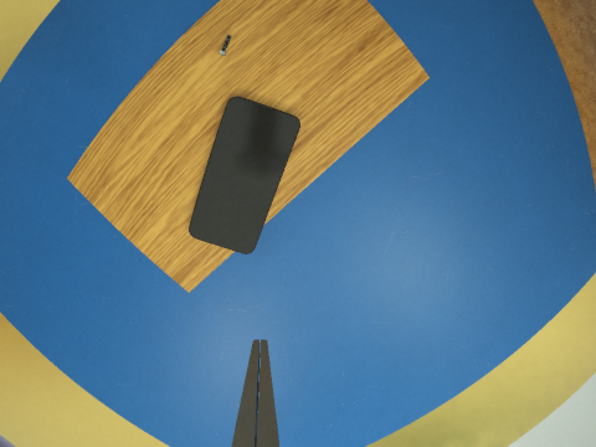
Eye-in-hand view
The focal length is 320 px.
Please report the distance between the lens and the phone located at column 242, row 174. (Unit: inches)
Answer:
Depth: 12.5 in.
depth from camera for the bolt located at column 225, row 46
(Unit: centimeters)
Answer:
The bolt located at column 225, row 46 sits about 27.2 cm away.
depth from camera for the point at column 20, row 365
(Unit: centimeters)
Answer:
Looks like 152.7 cm.
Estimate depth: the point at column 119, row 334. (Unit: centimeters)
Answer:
38.6 cm from the camera.
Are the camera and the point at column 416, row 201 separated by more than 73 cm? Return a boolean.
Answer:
False
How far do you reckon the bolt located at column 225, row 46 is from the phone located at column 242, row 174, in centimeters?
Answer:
Roughly 13.3 cm in a straight line.
